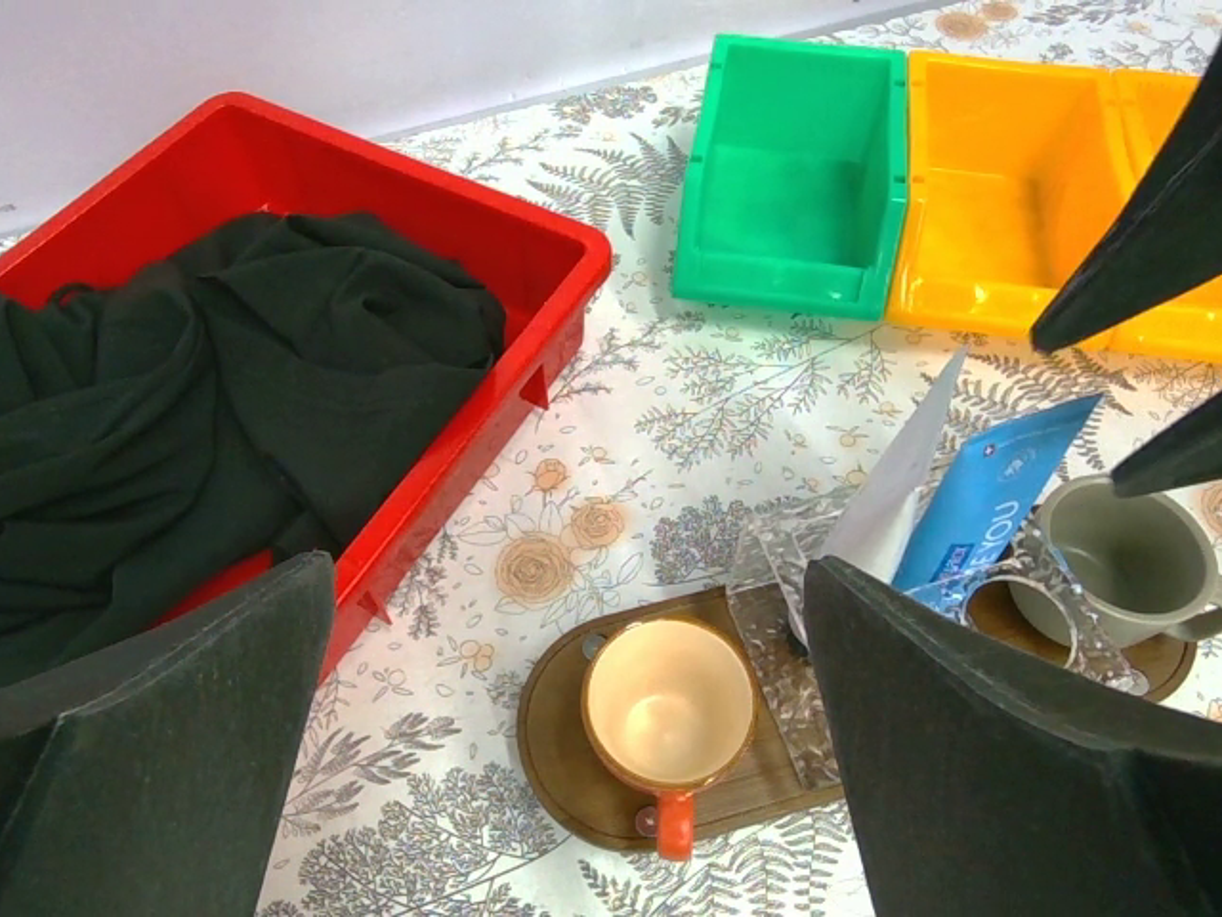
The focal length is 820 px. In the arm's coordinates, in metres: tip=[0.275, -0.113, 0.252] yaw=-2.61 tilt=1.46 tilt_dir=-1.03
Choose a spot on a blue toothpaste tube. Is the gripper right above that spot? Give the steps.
Blue toothpaste tube: at (1009, 459)
Spot straight below the gripper: (602, 811)
Error right in the image ≈ 0.131 m
Error up in the image ≈ 0.075 m
Image right, in the arm's axes = (cos(yaw), sin(yaw)) = (cos(-2.61), sin(-2.61)) = (-0.862, -0.507)
Image up, in the arm's axes = (-sin(yaw), cos(yaw)) = (0.507, -0.862)
Move = error right × image right + error up × image up = 0.131 × (-0.862, -0.507) + 0.075 × (0.507, -0.862) = (-0.075, -0.131) m
Target = tip + move = (0.275, -0.113) + (-0.075, -0.131) = (0.200, -0.244) m
Length of the move = √((-0.075)² + (-0.131)²) = 0.151 m
Lined up (within 0.02 m)? 0.151 ≥ 0.02, so no
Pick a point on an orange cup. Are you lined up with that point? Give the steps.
Orange cup: at (671, 688)
Spot straight below the gripper: (602, 811)
Error right in the image ≈ 0.028 m
Error up in the image ≈ 0.034 m
Image right, in the arm's axes = (cos(yaw), sin(yaw)) = (cos(-2.61), sin(-2.61)) = (-0.862, -0.507)
Image up, in the arm's axes = (-sin(yaw), cos(yaw)) = (0.507, -0.862)
Move = error right × image right + error up × image up = 0.028 × (-0.862, -0.507) + 0.034 × (0.507, -0.862) = (-0.007, -0.044) m
Target = tip + move = (0.275, -0.113) + (-0.007, -0.044) = (0.268, -0.157) m
Length of the move = √((-0.007)² + (-0.044)²) = 0.045 m
Lined up (within 0.02 m)? 0.045 ≥ 0.02, so no
